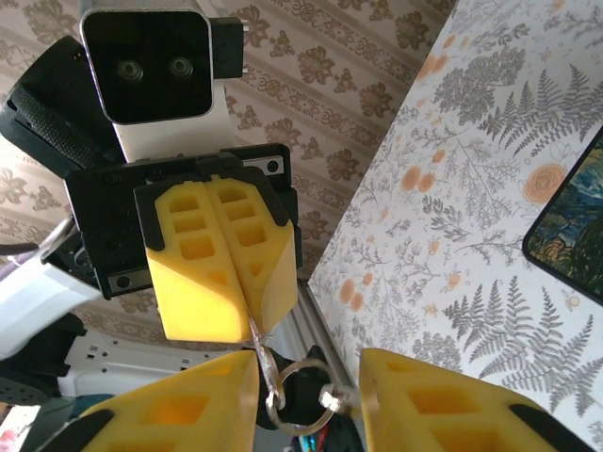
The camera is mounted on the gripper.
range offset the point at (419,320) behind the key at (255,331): 12.6 inches
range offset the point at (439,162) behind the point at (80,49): 11.8 inches
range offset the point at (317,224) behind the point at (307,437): 10.1 inches
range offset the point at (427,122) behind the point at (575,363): 11.5 inches
